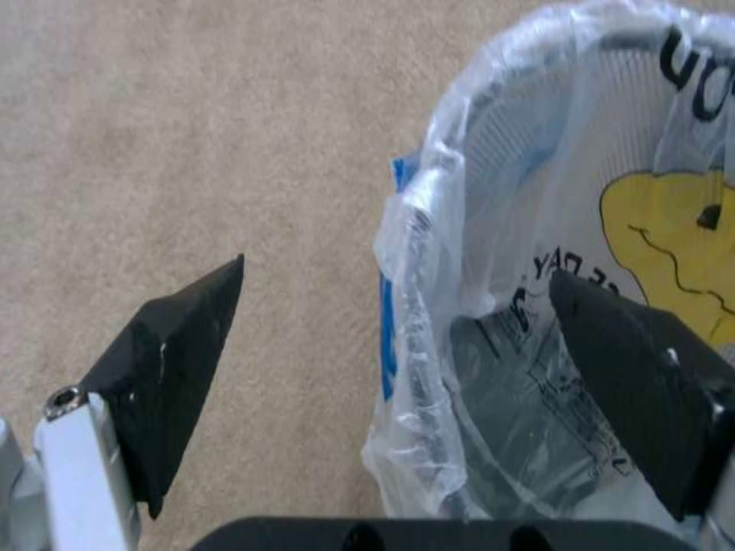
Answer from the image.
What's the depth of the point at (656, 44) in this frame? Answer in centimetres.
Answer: 17.1 cm
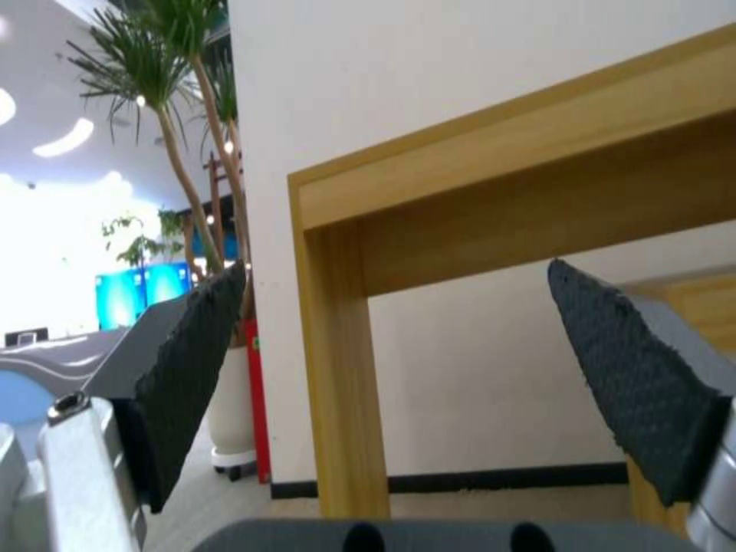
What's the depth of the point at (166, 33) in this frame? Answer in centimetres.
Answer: 161.5 cm
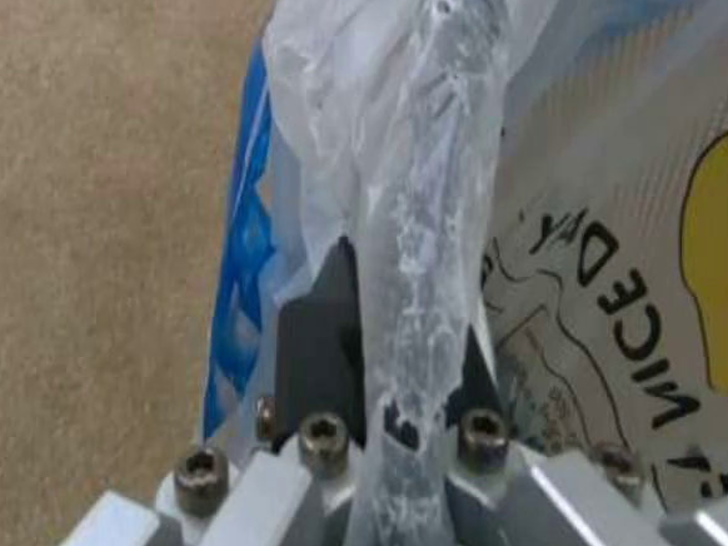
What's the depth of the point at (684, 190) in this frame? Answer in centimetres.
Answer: 21.4 cm
